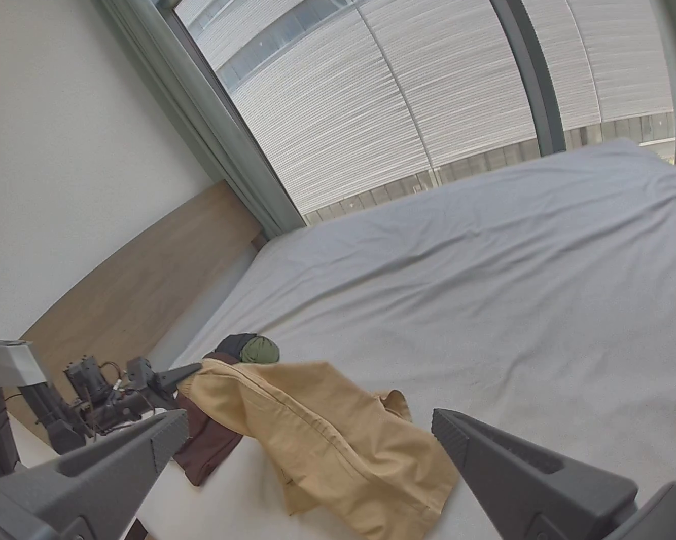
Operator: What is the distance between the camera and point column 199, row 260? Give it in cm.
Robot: 117.8 cm.
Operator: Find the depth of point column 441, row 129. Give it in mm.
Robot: 1151 mm.
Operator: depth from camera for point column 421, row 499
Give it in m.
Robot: 0.255 m.
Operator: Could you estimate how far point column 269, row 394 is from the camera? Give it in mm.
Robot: 365 mm.
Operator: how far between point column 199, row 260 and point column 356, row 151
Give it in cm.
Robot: 97.2 cm.
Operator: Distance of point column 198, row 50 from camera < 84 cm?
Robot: No.
